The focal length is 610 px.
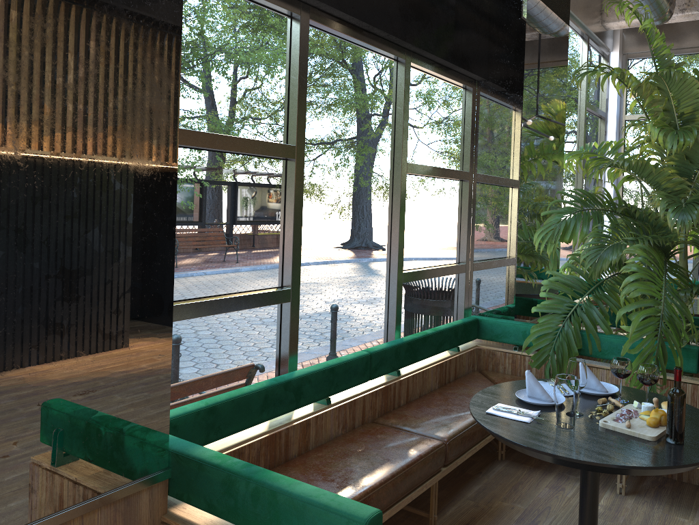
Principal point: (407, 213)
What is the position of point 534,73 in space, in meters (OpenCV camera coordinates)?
(0.97, -1.07, 4.63)

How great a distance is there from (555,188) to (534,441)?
3115mm

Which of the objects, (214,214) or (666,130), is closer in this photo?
(214,214)

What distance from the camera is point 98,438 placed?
175cm

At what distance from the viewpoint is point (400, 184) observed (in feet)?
12.4

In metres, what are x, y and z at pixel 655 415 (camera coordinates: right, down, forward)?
(1.04, 0.84, 2.54)

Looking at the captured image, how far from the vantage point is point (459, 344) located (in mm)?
4242

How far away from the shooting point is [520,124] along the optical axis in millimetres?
4466

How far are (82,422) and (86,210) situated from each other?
597 millimetres

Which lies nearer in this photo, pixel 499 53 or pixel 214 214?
pixel 214 214

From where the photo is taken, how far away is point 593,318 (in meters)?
4.19

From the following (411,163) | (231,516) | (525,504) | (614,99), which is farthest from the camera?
(614,99)

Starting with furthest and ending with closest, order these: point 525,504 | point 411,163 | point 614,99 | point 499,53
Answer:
point 614,99, point 499,53, point 411,163, point 525,504

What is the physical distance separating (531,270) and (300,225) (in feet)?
7.62

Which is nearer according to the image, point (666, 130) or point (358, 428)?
point (358, 428)

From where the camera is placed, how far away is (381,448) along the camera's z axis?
2948 millimetres

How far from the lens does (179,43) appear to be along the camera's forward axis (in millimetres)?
1933

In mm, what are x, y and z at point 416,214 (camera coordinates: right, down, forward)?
(59, 2, 4074)

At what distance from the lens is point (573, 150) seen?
702 cm

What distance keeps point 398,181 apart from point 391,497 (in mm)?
1844

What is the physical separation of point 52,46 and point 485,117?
3.40m

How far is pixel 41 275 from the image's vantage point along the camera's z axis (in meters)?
1.60

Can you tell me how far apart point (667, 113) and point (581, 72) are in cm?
288
